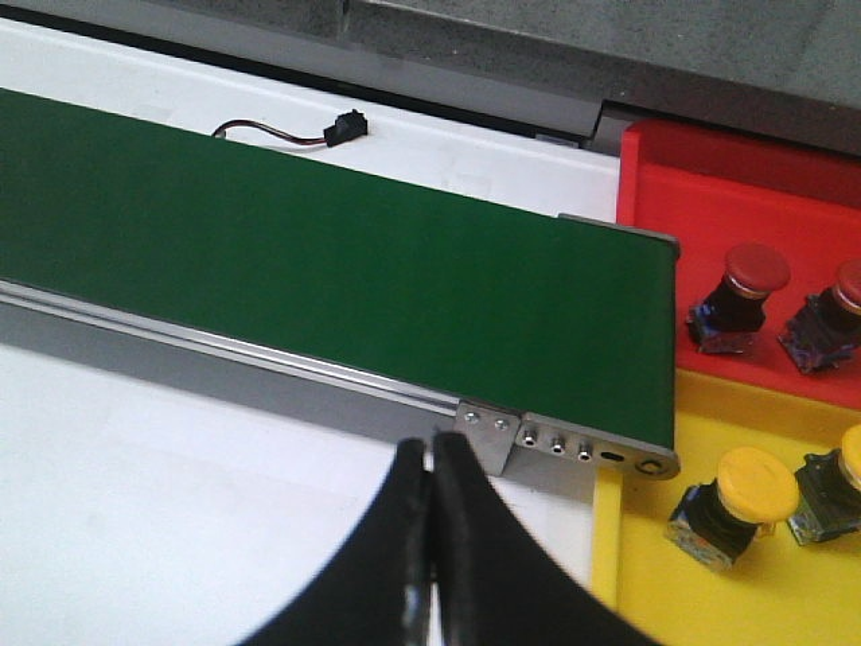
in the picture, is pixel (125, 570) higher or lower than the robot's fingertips lower
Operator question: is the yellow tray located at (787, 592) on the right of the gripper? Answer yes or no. yes
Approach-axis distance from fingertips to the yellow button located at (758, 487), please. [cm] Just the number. 16.5
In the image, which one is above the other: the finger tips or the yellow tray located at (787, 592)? the finger tips
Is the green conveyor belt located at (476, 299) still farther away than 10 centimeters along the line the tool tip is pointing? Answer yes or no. yes
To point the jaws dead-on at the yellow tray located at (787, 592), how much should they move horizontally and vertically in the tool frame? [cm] right 18.9, down 19.8
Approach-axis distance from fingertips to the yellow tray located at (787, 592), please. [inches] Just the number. 7.3
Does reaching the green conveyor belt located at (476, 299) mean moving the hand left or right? right
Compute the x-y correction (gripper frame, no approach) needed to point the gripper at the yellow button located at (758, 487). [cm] right 15.0, down 11.7
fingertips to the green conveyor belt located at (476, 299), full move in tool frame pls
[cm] right 2.4, down 5.8, forward 25.9
